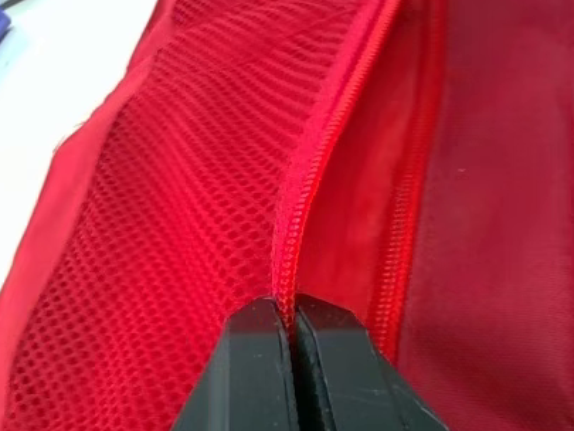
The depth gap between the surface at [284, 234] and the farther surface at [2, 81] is 0.238m.
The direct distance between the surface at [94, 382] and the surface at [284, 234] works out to 0.057m.
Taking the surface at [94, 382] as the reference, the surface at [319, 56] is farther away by 0.029m.
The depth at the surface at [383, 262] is 0.124m.
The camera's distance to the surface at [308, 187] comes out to 0.118m.
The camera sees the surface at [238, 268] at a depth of 0.118m.
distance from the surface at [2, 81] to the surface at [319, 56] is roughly 0.278m
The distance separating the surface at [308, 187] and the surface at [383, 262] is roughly 0.024m.
